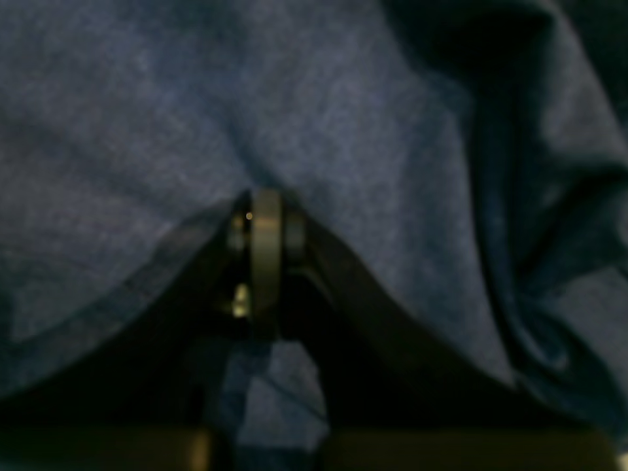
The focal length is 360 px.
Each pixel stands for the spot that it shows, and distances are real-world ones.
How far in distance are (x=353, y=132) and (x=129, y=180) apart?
7.2 cm

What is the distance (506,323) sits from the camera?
0.136 m

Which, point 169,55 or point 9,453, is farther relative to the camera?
point 169,55

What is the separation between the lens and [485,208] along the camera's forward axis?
133mm

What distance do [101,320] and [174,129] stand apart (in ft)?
0.202

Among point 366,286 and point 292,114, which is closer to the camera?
point 366,286

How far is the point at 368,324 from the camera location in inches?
2.54

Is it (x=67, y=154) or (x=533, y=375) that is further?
(x=533, y=375)

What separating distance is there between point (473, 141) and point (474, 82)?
20mm

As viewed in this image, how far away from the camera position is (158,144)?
104mm

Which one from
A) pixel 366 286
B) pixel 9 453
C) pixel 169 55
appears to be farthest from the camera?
pixel 169 55

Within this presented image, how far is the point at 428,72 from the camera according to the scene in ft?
0.409

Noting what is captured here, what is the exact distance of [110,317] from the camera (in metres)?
0.101

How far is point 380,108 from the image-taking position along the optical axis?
0.121 meters

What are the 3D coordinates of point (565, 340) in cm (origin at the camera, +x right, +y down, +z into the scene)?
(8.8, 3.7, 13.7)

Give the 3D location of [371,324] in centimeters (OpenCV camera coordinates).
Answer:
(1.0, 1.6, 6.4)

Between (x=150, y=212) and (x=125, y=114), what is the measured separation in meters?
0.030

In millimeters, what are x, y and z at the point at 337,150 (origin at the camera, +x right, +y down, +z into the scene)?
(7, -27, 117)

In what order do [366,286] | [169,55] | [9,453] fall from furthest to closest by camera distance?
[169,55] > [366,286] > [9,453]

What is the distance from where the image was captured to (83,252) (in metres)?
0.100

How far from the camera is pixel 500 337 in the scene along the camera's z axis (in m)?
0.135

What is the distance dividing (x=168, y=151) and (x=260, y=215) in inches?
1.56

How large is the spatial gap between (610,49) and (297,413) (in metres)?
0.167
